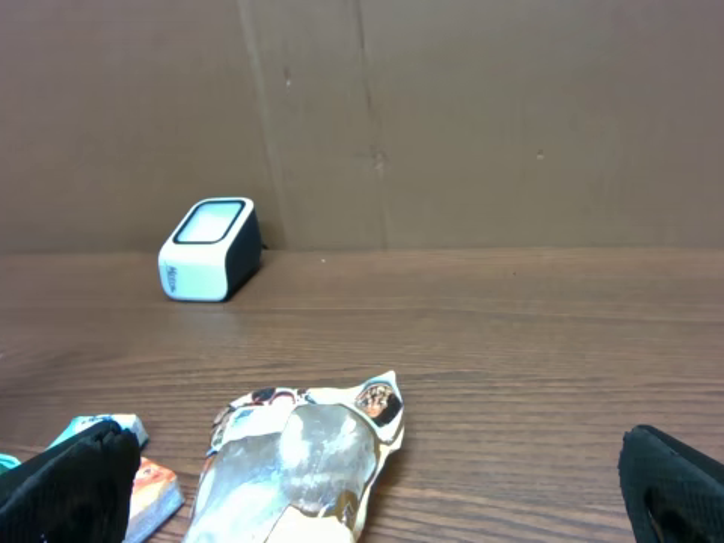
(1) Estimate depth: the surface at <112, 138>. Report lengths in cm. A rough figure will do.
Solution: 71 cm.
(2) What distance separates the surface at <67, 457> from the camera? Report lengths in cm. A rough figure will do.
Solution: 8 cm.
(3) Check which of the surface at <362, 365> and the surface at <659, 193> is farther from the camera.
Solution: The surface at <659, 193>.
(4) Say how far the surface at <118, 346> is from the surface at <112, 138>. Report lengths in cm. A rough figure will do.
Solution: 34 cm.
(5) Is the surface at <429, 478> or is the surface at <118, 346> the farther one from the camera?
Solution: The surface at <118, 346>.
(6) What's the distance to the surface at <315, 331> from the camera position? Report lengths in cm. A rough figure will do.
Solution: 49 cm.
